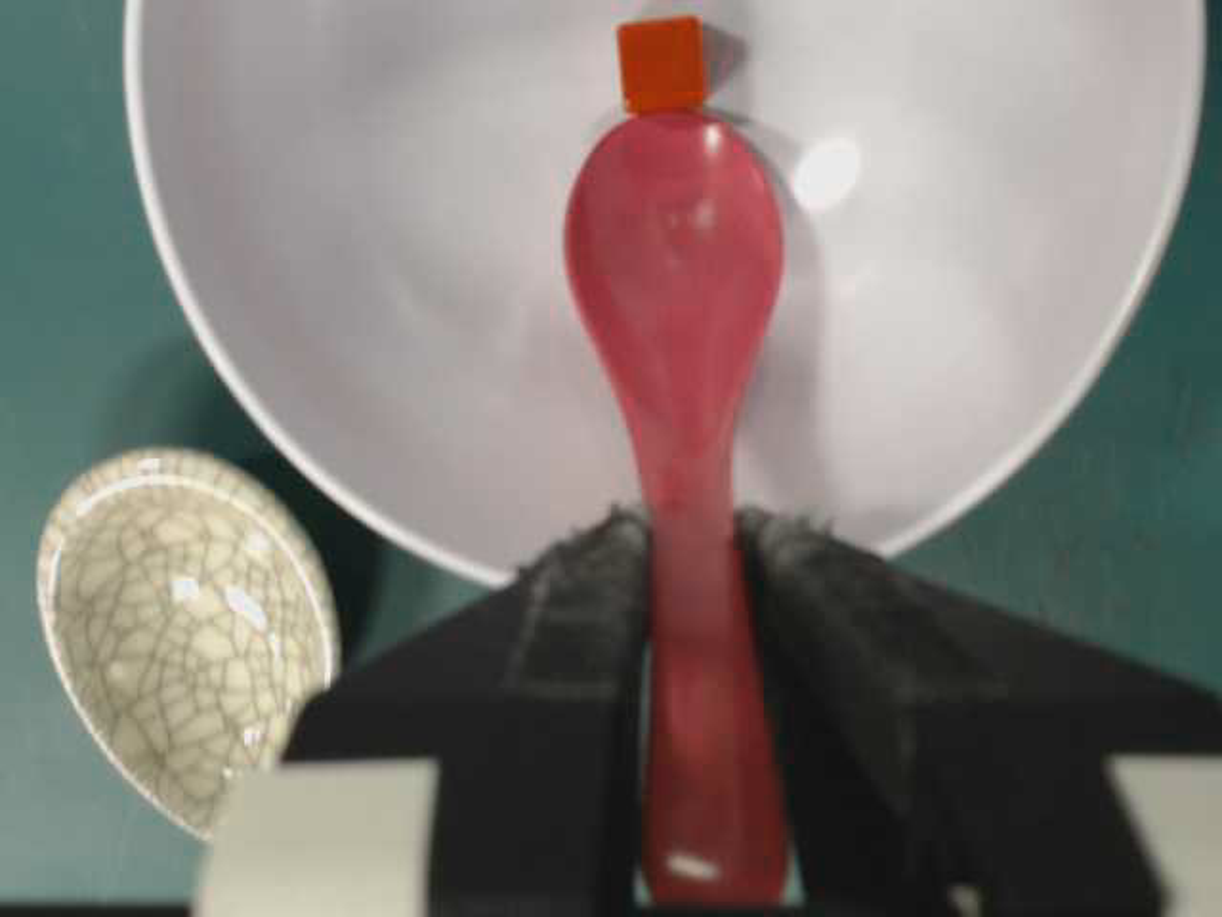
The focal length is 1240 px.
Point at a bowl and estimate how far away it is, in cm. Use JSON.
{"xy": [346, 285], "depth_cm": 21.7}
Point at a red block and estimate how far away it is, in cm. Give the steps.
Location: (663, 62)
Endpoints: (619, 70), (706, 61)
Span in pixels = sqrt((706 - 619)^2 + (70 - 61)^2) = 87 px
Actual span: about 1.5 cm
Depth = focal length * actual span / span in pixels = 1240 * 1.5 / 87 = 21.4 cm
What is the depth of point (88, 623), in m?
0.26
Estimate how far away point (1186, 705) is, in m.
0.08
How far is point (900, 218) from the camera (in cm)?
22.3
